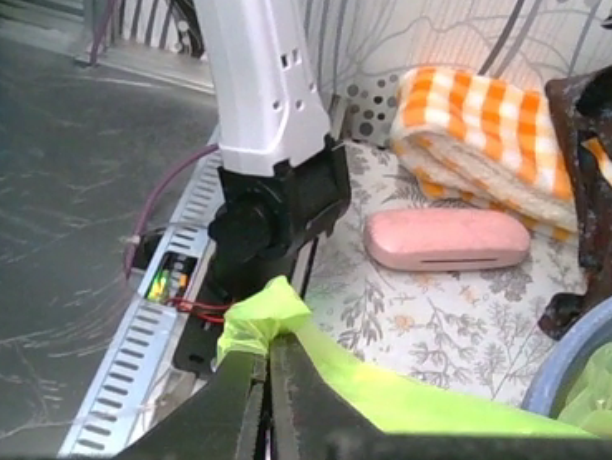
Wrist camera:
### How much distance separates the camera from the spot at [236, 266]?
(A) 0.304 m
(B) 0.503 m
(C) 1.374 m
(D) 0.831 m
B

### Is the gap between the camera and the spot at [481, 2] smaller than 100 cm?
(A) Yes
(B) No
A

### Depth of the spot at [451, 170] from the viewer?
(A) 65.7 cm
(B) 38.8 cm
A

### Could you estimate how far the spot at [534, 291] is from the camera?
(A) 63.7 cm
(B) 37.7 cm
A

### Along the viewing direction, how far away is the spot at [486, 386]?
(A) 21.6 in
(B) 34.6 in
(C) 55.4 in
A

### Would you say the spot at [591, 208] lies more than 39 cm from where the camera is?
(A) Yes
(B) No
A

